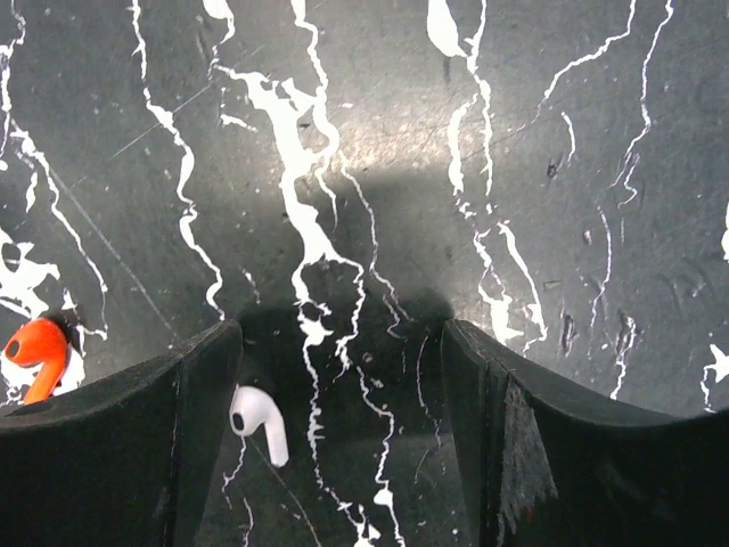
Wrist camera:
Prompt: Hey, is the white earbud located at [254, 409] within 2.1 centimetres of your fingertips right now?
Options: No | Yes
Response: No

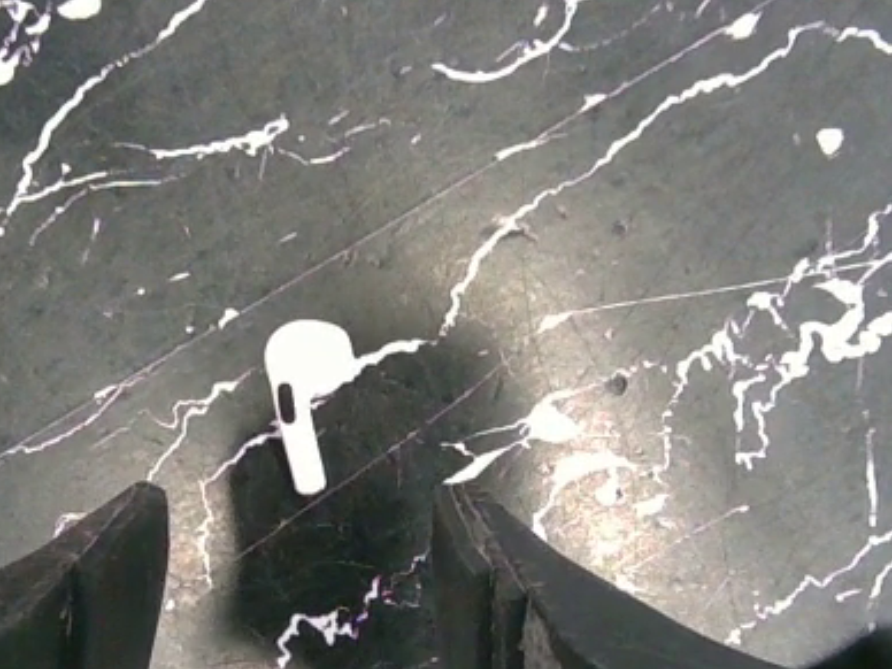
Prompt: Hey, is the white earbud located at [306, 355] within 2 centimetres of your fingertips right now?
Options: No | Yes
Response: No

